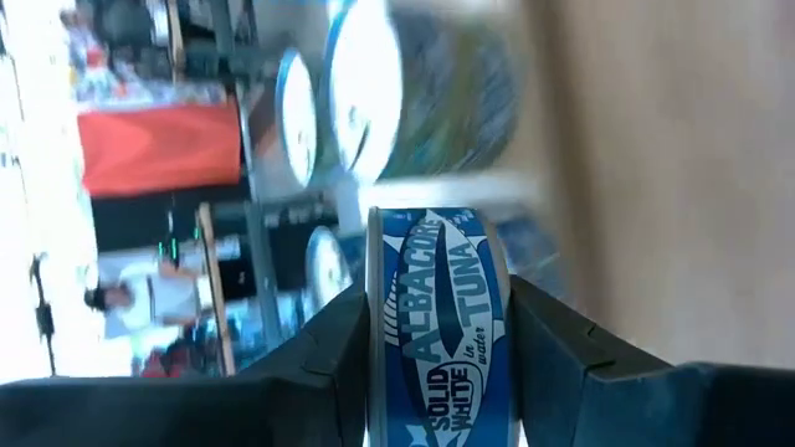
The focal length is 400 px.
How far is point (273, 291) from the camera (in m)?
2.675
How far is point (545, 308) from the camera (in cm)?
8.3
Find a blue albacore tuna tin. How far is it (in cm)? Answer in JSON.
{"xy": [440, 402], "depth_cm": 7.9}
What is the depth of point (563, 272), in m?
0.170
